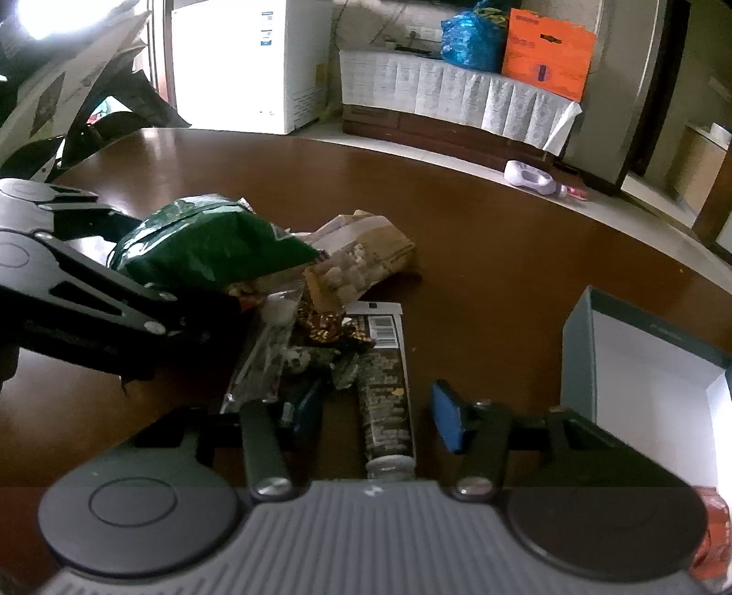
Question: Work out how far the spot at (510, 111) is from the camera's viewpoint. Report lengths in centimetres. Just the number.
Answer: 132

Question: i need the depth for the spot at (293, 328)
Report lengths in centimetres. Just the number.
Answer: 18

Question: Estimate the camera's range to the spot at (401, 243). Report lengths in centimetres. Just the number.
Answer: 21

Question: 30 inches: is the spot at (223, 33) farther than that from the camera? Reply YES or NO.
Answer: YES

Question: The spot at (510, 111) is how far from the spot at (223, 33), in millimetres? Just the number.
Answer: 1541

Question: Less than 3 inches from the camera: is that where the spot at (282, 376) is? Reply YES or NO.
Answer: NO

